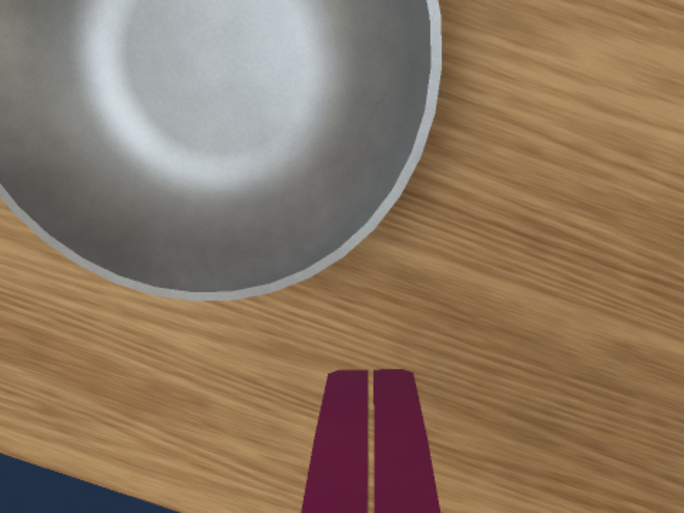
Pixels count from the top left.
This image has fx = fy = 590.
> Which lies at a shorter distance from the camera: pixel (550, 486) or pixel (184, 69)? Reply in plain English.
Pixel (184, 69) is the nearer one.
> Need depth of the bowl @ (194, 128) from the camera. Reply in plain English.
About 209 millimeters from the camera.
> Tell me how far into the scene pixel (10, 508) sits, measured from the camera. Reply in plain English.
About 1437 millimeters.
